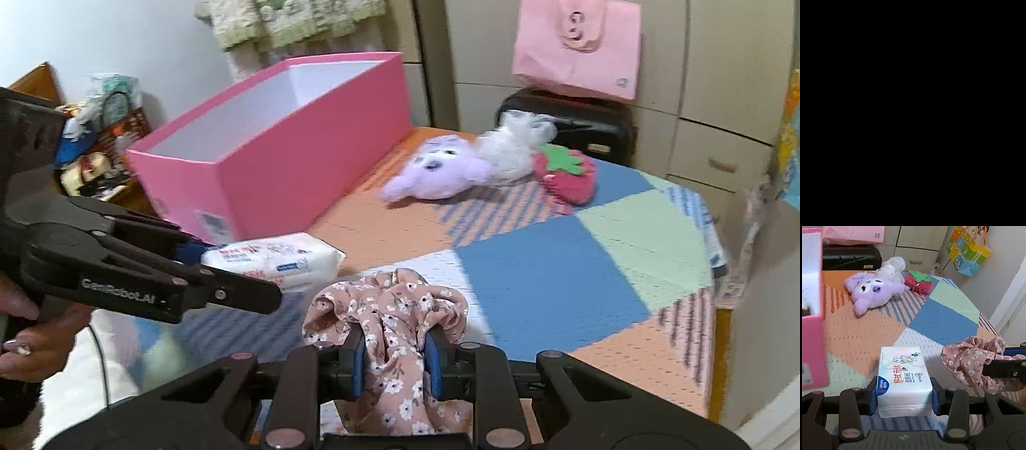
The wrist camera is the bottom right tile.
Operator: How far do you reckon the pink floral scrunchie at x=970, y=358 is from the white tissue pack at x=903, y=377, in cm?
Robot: About 7.9 cm.
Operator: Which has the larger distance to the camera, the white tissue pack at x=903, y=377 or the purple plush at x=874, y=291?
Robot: It's the purple plush.
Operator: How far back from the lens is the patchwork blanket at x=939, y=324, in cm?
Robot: About 33.0 cm from the camera.
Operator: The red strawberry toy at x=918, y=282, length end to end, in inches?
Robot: Estimated 2.6 in.
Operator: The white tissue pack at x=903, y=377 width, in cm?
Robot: Probably around 4.0 cm.
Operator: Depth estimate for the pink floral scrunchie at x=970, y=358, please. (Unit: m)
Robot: 0.176 m.
